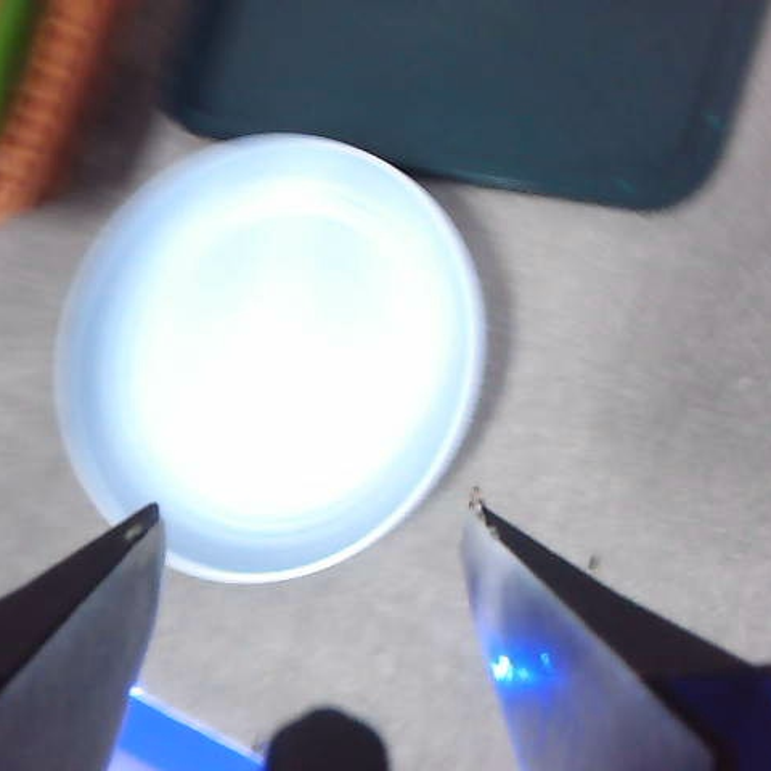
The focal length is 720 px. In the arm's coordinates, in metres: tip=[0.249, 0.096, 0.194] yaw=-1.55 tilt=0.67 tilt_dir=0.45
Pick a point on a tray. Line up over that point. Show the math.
Tray: at (479, 89)
Where the gripper would land: (449, 541)
Gap right in the picture ~ 0.022 m
Gap up in the picture ~ 0.199 m
Picture right, in the arm's axes = (cos(yaw), sin(yaw)) = (cos(-1.55), sin(-1.55)) = (0.021, -1.000)
Picture up, in the arm's axes = (-sin(yaw), cos(yaw)) = (1.000, 0.021)
Move = gap right * picture right + gap up * picture up = 0.022 * (0.021, -1.000) + 0.199 * (1.000, 0.021) = (0.199, -0.018) m
Target = tip + move = (0.249, 0.096) + (0.199, -0.018) = (0.448, 0.078) m
Length of the move = sqrt(0.199**2 + (-0.018)**2) = 0.200 m
Lined up already (within 0.02 m)? 0.200 >= 0.02, so no
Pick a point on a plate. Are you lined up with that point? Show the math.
Plate: at (272, 355)
Where the gripper would land: (449, 541)
Gap right in the picture ~ -0.079 m
Gap up in the picture ~ 0.086 m
Picture right, in the arm's axes = (cos(yaw), sin(yaw)) = (cos(-1.55), sin(-1.55)) = (0.021, -1.000)
Picture up, in the arm's axes = (-sin(yaw), cos(yaw)) = (1.000, 0.021)
Move = gap right * picture right + gap up * picture up = -0.079 * (0.021, -1.000) + 0.086 * (1.000, 0.021) = (0.084, 0.081) m
Target = tip + move = (0.249, 0.096) + (0.084, 0.081) = (0.333, 0.177) m
Length of the move = sqrt(0.084**2 + 0.081**2) = 0.117 m
Lined up (within 0.02 m)? 0.117 >= 0.02, so no
